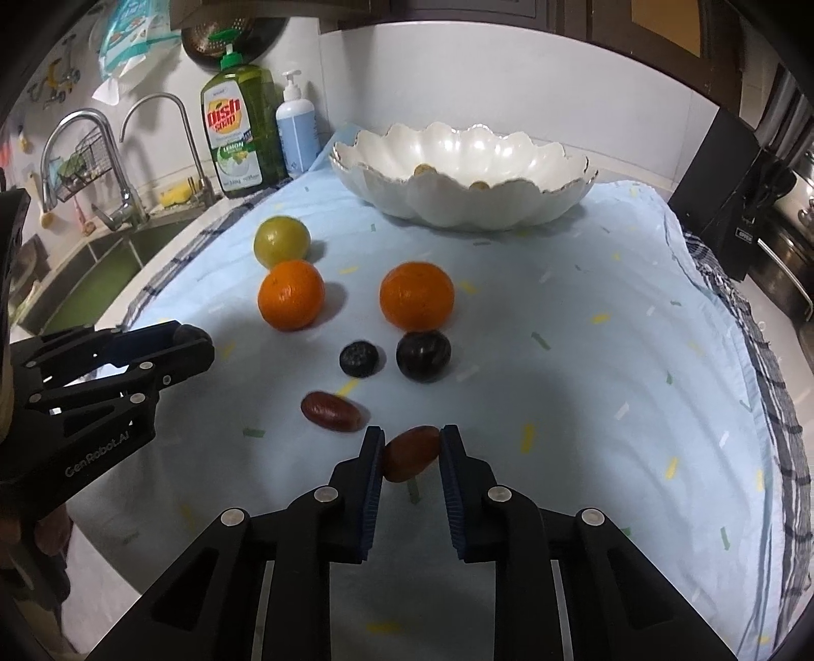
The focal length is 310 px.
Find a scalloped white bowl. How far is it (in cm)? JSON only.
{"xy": [422, 193], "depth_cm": 21.5}
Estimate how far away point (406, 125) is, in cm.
39.3
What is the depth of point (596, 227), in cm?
28.6
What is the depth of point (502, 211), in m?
0.220
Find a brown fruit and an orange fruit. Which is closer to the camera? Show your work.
Brown fruit: pixel (413, 448), depth: about 11.5 cm
Orange fruit: pixel (416, 295), depth: about 17.3 cm
Compare the depths: 11.5 < 17.3
Closer to the camera: brown fruit
